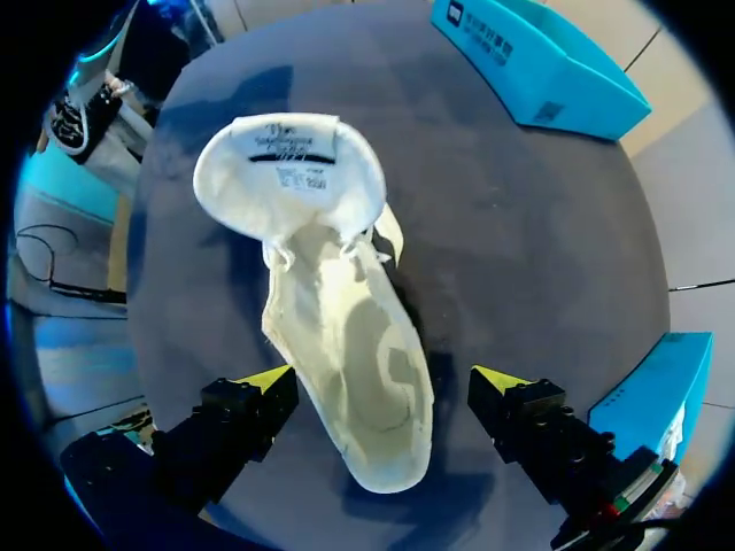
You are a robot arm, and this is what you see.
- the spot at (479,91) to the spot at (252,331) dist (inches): 17
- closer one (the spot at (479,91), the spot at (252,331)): spot at (252,331)
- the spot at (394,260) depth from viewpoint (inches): 9
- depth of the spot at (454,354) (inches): 9
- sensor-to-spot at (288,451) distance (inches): 8
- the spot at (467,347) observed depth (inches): 9
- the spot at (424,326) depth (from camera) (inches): 9
